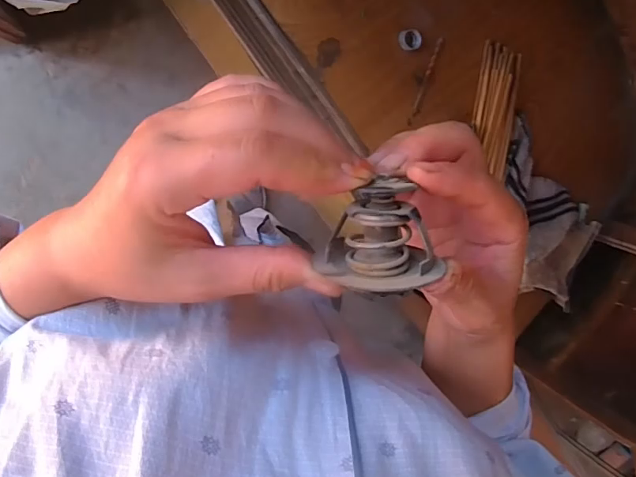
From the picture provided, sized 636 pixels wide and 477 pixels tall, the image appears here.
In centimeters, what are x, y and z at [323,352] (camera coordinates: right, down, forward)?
(0.3, 6.2, 25.6)

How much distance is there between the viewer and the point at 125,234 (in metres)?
0.171

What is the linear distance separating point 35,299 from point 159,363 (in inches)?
2.91

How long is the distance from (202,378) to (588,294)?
0.811 meters

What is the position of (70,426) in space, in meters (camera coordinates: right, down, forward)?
(-0.095, 0.076, 0.161)

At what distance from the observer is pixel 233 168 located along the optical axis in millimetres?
158

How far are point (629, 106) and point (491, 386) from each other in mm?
719

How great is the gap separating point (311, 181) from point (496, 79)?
52.9 centimetres

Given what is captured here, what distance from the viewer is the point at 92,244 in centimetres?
18.2

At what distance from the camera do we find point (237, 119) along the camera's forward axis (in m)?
0.164

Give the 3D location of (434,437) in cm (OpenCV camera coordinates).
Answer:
(5.6, 9.9, 21.9)

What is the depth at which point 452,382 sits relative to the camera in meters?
0.312

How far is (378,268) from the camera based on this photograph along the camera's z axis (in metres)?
0.180

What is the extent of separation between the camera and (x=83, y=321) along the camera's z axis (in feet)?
0.732

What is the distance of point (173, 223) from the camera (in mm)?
171

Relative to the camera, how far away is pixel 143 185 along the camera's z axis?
159 mm

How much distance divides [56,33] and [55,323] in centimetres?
120.5
